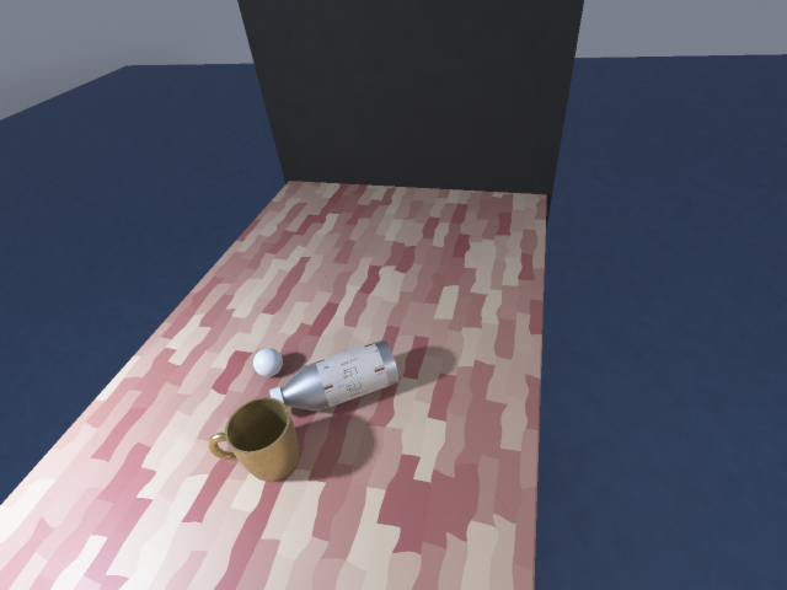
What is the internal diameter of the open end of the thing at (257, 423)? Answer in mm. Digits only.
66
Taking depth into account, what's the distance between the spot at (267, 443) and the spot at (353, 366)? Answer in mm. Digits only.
139
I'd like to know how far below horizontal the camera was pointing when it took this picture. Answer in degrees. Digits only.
41
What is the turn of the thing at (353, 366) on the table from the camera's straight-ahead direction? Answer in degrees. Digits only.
74
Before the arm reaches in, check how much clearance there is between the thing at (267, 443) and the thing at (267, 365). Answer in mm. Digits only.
84
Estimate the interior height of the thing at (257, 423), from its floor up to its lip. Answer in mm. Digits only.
66
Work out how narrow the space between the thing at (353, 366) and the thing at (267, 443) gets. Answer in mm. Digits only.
12
